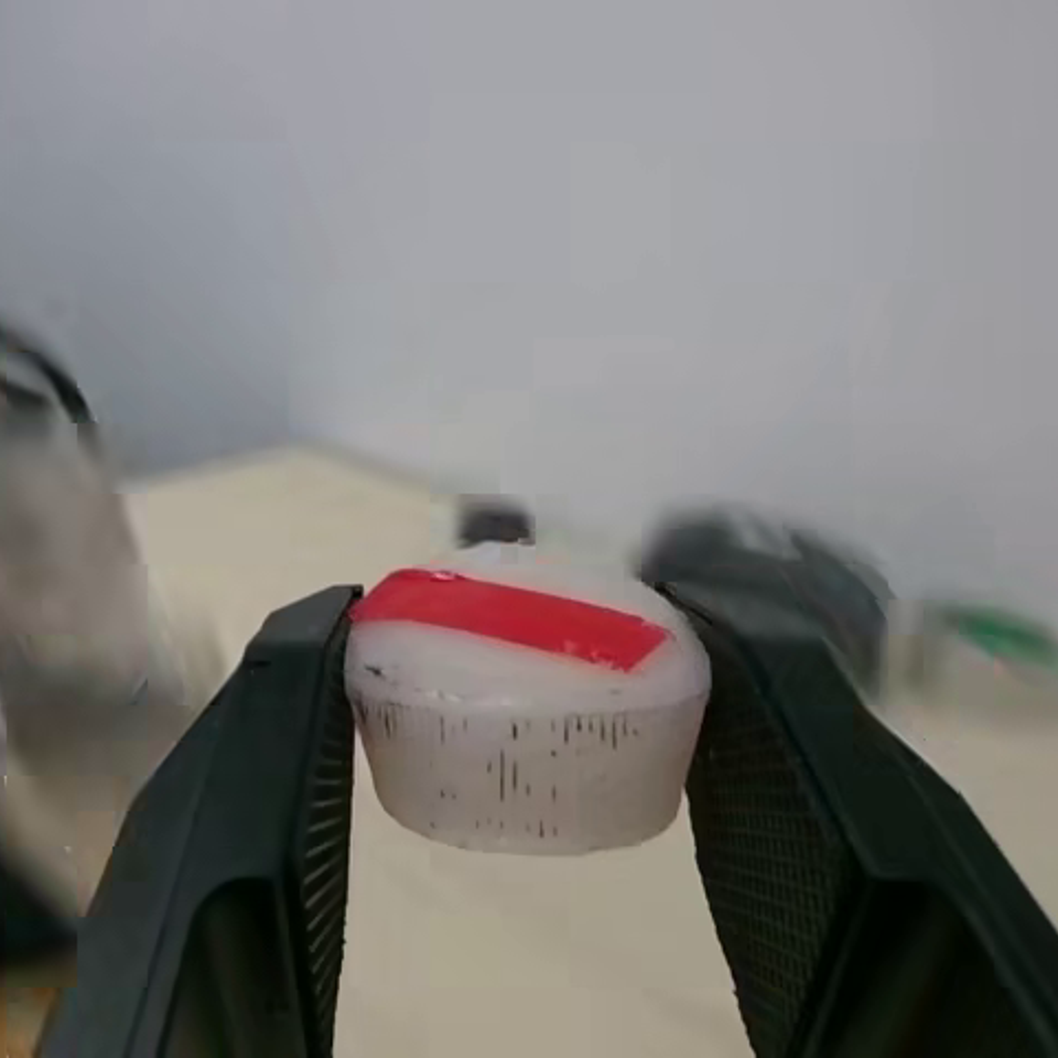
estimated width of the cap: 1.3 inches
